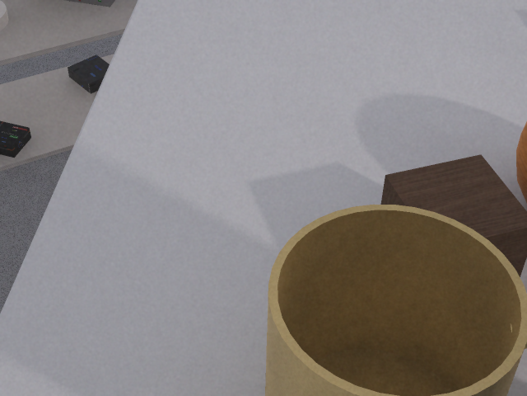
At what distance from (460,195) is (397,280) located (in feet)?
0.200

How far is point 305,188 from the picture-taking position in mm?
437

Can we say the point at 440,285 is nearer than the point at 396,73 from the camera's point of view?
Yes

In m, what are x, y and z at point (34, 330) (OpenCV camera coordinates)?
(-0.100, 0.058, 0.367)

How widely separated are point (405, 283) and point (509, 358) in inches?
2.97

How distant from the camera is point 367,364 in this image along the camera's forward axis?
35.1 cm

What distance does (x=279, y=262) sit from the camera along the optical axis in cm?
28.2

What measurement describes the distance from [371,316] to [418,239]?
49mm

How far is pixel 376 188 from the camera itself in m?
0.438

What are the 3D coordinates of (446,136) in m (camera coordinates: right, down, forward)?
(0.103, -0.035, 0.471)

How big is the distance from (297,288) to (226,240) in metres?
0.106

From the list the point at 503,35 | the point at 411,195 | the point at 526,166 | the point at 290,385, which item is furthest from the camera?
the point at 503,35

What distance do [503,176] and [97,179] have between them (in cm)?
21.6

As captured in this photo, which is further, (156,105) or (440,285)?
(156,105)

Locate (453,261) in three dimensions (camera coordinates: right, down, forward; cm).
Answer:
(6.9, 2.3, 30.6)

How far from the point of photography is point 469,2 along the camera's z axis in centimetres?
58.1

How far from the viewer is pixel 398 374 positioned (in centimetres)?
34.8

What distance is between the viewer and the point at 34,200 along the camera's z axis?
160.5 cm

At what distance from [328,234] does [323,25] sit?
0.284 m

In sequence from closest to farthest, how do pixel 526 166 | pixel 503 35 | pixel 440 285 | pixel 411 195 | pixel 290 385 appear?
pixel 290 385 < pixel 440 285 < pixel 411 195 < pixel 526 166 < pixel 503 35

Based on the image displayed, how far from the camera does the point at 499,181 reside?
0.371m

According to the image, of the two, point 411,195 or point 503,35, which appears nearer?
point 411,195

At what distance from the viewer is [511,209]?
358 millimetres
